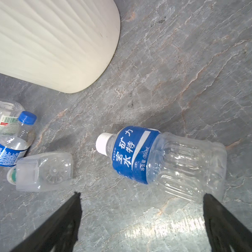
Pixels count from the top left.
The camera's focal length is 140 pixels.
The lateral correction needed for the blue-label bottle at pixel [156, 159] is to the right.
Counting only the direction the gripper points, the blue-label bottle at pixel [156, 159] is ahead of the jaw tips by 0.062 m.
